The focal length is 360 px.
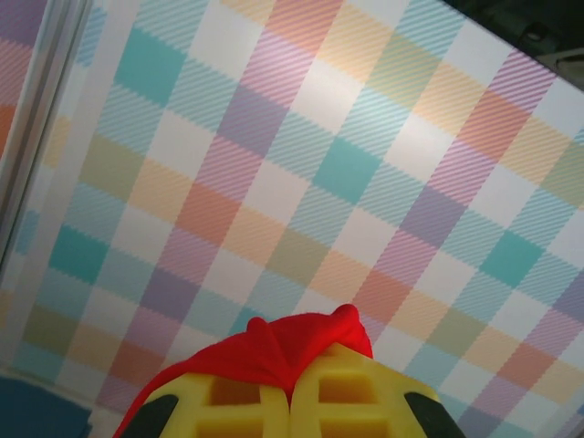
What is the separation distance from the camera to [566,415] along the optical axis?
0.76 metres

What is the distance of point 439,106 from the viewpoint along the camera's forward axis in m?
0.57

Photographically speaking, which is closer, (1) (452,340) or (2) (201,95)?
(2) (201,95)

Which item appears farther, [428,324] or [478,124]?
[428,324]

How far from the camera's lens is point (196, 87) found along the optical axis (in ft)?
1.83

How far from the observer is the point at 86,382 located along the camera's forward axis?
711 millimetres

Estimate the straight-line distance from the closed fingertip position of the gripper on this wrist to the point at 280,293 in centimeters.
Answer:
57.9

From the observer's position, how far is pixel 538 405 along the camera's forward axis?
749 millimetres

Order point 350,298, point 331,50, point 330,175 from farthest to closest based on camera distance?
point 350,298 → point 330,175 → point 331,50

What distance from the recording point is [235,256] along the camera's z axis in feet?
2.10

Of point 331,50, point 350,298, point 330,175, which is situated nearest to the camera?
point 331,50

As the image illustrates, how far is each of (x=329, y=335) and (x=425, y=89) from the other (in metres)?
0.57

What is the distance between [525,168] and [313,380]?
0.67 metres

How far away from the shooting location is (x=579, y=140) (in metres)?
0.59

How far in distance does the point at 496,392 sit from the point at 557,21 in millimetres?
3471

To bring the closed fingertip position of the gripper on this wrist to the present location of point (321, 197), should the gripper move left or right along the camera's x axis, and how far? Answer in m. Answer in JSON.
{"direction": "right", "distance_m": 0.058}

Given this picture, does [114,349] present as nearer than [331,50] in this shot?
No

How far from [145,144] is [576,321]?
0.86 m

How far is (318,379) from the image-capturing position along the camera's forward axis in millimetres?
70

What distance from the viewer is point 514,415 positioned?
75.6cm

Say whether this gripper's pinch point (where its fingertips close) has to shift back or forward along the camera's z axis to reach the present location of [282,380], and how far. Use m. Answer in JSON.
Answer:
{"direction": "back", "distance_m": 0.025}

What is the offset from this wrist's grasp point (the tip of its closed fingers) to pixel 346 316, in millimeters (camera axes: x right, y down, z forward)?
(14, -11, -2)

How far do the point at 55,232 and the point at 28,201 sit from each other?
6.6cm

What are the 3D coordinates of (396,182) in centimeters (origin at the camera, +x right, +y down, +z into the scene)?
(18.5, -6.4, 60.4)

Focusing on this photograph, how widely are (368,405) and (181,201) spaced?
58.6 cm

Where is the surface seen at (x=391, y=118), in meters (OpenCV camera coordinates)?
(0.169, -0.164, 0.574)

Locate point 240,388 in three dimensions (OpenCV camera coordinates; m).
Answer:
(-0.009, 0.034, 0.072)
